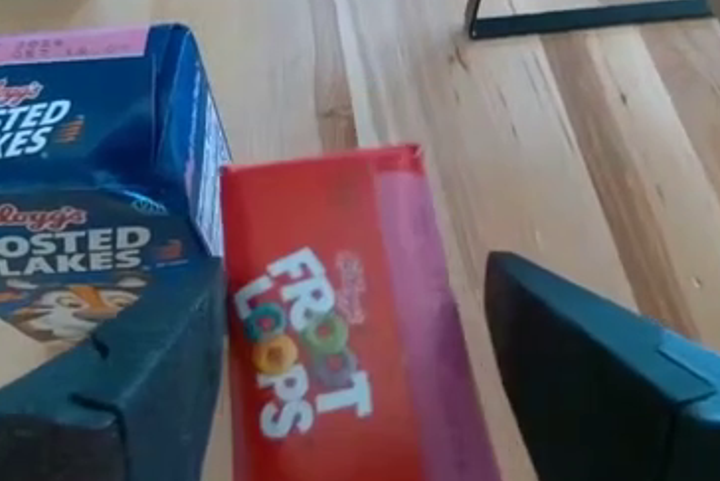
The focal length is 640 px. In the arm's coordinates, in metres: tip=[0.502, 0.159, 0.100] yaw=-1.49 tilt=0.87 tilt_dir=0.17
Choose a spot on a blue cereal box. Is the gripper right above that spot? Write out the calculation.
Blue cereal box: at (38, 151)
Where the gripper would land: (365, 279)
Error right in the image ~ -0.059 m
Error up in the image ~ 0.024 m
Image right, in the arm's axes = (cos(yaw), sin(yaw)) = (cos(-1.49), sin(-1.49)) = (0.081, -0.997)
Image up, in the arm's axes = (-sin(yaw), cos(yaw)) = (0.997, 0.081)
Move = error right * image right + error up * image up = -0.059 * (0.081, -0.997) + 0.024 * (0.997, 0.081) = (0.019, 0.061) m
New position = tip + move = (0.502, 0.159) + (0.019, 0.061) = (0.521, 0.220) m
Distance to move = sqrt(0.019**2 + 0.061**2) = 0.064 m
Lined up (within 0.02 m)? 0.064 >= 0.02, so no
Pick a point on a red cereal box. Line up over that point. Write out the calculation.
Red cereal box: at (362, 448)
Where the gripper would land: (365, 279)
Error right in the image ~ -0.001 m
Error up in the image ~ -0.028 m
Image right, in the arm's axes = (cos(yaw), sin(yaw)) = (cos(-1.49), sin(-1.49)) = (0.081, -0.997)
Image up, in the arm's axes = (-sin(yaw), cos(yaw)) = (0.997, 0.081)
Move = error right * image right + error up * image up = -0.001 * (0.081, -0.997) + (-0.028) * (0.997, 0.081) = (-0.028, -0.001) m
New position = tip + move = (0.502, 0.159) + (-0.028, -0.001) = (0.474, 0.158) m
Distance to move = sqrt((-0.028)**2 + (-0.001)**2) = 0.028 m
Lined up already (within 0.02 m)? 0.028 >= 0.02, so no
